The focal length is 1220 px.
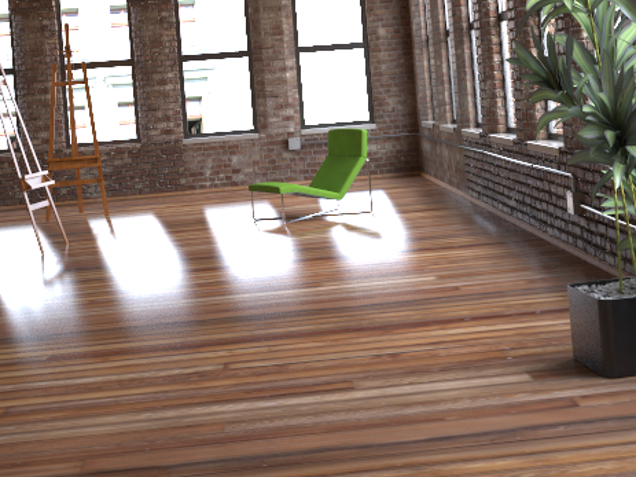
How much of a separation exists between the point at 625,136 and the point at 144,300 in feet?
12.5

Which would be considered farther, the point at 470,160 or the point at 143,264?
the point at 470,160

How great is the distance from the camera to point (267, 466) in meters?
4.12

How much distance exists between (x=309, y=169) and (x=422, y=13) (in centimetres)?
245

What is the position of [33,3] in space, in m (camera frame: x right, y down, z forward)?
(-3.53, -2.90, 14.98)

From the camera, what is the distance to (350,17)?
15.4 m

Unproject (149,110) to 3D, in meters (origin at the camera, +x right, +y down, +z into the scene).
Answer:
(-2.12, -1.60, 15.26)

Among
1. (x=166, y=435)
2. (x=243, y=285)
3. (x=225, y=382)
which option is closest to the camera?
(x=166, y=435)

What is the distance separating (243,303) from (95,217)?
6355 millimetres

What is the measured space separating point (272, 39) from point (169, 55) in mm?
1308

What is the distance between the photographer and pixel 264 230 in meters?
10.8

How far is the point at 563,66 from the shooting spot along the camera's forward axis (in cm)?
497

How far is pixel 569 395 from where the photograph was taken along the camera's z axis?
4.63 meters

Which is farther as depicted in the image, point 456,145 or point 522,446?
point 456,145

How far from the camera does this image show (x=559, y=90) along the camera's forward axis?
4.86 m

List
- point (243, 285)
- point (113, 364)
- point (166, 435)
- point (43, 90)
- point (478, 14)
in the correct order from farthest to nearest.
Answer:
point (43, 90) → point (478, 14) → point (243, 285) → point (113, 364) → point (166, 435)

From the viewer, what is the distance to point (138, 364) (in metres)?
5.81

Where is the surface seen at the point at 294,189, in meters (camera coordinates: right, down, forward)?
(-0.21, -0.45, 11.04)

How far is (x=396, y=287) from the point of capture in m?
7.27

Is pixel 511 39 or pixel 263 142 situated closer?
pixel 511 39

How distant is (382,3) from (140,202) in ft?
12.8

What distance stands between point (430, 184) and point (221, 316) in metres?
7.36

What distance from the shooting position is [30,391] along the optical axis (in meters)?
5.48
